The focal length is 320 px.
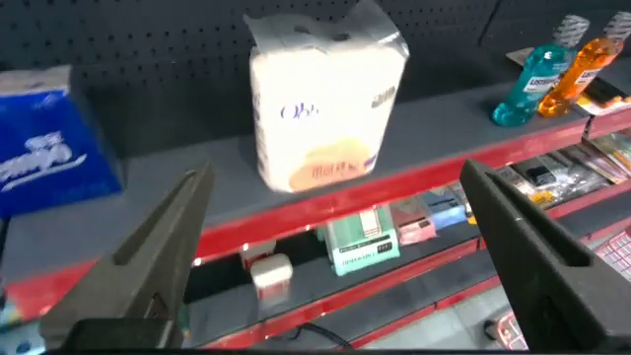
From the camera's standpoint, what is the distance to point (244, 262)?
2.346 ft

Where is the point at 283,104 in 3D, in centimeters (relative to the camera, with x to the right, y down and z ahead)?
(-3.1, -7.3, 30.5)

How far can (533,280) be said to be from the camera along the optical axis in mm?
87

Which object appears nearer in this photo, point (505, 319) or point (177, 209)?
point (177, 209)

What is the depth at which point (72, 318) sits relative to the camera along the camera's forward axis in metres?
0.07

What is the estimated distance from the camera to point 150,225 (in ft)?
0.30

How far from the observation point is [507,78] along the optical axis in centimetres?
65.3

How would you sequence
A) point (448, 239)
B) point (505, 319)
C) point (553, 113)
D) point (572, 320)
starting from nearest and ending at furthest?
1. point (572, 320)
2. point (553, 113)
3. point (448, 239)
4. point (505, 319)

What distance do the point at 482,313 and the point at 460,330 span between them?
0.13 meters

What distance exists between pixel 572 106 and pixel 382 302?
2.602ft

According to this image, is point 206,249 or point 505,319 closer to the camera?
point 206,249

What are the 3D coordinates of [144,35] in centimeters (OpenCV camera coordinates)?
(-25.8, -22.0, 48.2)

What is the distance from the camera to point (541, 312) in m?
0.08

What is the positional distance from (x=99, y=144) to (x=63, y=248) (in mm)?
112

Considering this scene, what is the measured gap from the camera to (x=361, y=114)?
337 mm

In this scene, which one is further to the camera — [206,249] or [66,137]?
[206,249]

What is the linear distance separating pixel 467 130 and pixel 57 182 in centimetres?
55.4

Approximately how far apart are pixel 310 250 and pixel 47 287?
1.799ft

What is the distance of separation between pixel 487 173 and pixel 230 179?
1.109 feet

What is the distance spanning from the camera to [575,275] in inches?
3.03

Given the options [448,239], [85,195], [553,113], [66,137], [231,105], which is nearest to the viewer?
[66,137]

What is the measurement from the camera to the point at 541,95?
19.83 inches

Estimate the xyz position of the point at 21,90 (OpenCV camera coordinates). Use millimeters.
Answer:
(-245, -76, 266)
